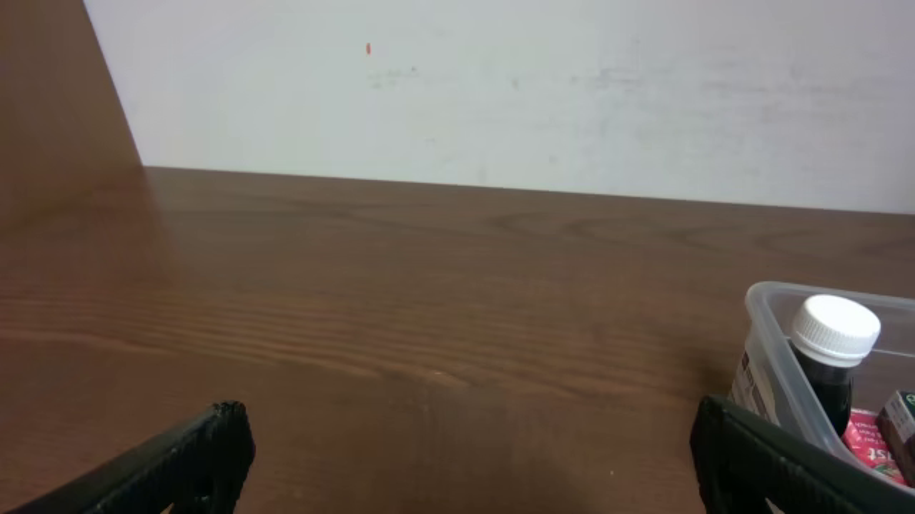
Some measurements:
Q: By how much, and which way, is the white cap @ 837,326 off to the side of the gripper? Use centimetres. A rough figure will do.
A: Estimate: 18 cm to the right.
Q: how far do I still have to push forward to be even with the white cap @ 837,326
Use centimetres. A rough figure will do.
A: Still 11 cm.
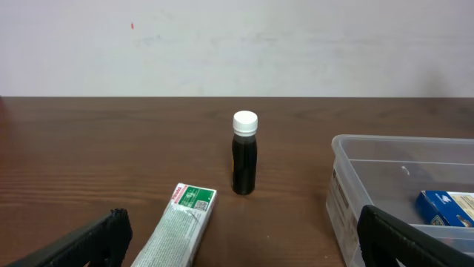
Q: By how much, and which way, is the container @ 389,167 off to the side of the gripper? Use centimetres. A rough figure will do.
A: Estimate: 19 cm to the right.
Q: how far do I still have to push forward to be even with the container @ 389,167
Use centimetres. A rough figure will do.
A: Still 18 cm.
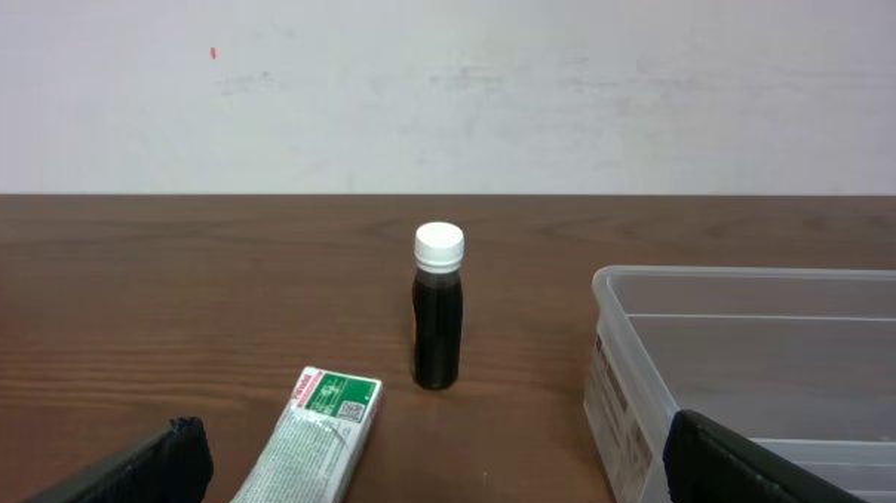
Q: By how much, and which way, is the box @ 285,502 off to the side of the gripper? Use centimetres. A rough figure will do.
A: Estimate: 7 cm to the left.
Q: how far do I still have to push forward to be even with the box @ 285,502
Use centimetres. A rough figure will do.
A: Still 9 cm.
